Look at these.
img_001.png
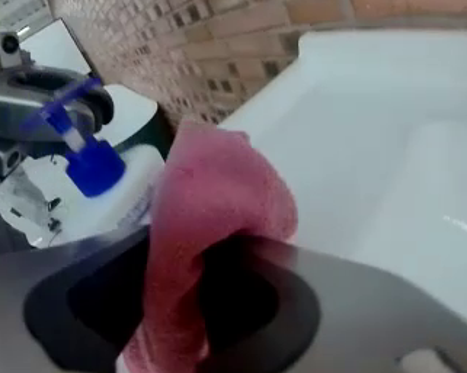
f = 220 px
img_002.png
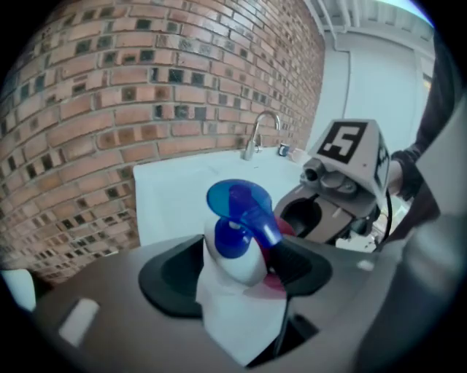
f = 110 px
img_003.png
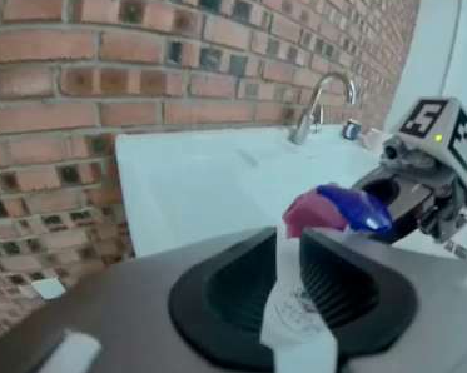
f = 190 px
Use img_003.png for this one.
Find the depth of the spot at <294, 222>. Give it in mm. About 174 mm.
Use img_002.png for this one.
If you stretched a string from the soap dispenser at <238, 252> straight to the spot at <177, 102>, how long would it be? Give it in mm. About 436 mm.
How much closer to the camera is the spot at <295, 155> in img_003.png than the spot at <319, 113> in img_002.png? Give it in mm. 557 mm.
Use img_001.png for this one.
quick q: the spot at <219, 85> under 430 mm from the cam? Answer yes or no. No.
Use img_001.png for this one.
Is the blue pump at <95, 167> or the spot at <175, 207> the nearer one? The spot at <175, 207>.
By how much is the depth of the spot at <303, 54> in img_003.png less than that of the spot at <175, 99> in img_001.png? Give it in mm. 588 mm.
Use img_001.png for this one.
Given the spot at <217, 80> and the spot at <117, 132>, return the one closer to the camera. The spot at <217, 80>.
